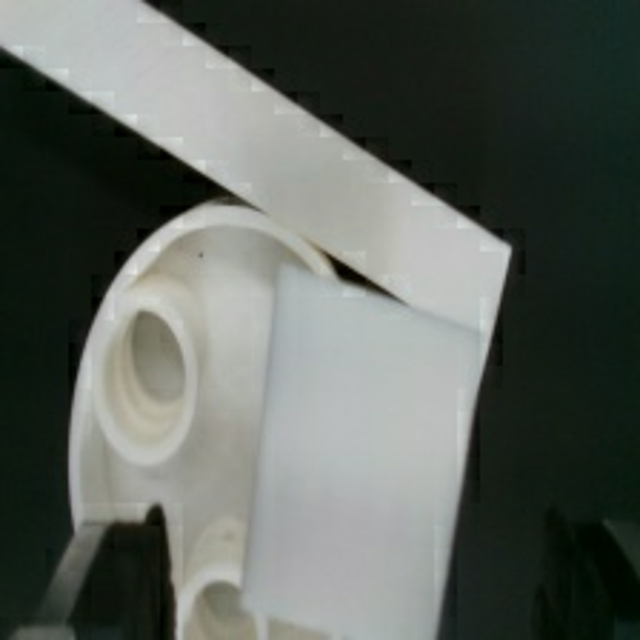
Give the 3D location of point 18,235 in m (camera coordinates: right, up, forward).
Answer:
(-0.110, 0.016, 0.163)

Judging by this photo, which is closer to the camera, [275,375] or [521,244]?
[275,375]

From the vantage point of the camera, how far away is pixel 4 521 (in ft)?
0.573

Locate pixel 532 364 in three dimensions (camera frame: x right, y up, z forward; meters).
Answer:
(0.083, -0.011, 0.180)

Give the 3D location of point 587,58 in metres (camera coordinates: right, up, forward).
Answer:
(0.097, 0.053, 0.167)

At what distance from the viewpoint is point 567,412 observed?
0.601ft

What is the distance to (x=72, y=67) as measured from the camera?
5.13 inches

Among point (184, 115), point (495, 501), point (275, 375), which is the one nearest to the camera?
point (275, 375)

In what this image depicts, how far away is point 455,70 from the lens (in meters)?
0.165

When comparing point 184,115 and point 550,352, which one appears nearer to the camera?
point 184,115

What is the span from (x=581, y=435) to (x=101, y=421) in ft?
0.590

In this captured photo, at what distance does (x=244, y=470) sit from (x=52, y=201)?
87 millimetres

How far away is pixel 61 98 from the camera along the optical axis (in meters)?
0.158

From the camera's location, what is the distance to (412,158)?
16.8 cm

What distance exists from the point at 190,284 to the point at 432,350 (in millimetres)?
108

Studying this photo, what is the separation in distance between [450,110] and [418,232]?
41 mm

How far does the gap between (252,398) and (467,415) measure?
0.340 ft

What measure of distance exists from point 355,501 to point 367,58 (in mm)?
111

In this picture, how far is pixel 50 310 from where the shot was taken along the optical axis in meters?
0.166

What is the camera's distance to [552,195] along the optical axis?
172 millimetres

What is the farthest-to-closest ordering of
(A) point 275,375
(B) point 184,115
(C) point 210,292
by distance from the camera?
1. (C) point 210,292
2. (B) point 184,115
3. (A) point 275,375

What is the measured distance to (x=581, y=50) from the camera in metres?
0.166

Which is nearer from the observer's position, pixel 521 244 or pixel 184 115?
pixel 184 115
